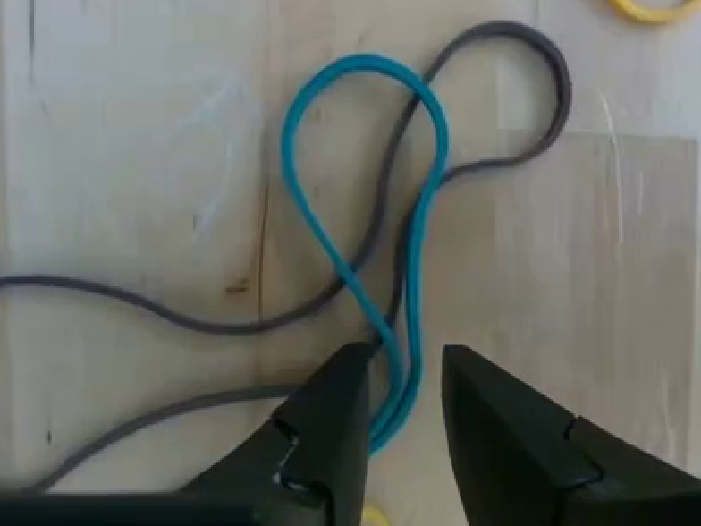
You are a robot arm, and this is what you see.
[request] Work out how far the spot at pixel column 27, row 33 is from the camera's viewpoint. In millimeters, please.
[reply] approx. 104 millimeters
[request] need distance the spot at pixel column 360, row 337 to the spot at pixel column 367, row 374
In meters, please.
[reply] approx. 0.021 meters
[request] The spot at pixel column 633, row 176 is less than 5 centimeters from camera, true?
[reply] no
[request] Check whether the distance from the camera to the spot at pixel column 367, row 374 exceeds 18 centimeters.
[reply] no
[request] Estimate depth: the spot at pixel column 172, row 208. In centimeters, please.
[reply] approx. 10.7 centimeters
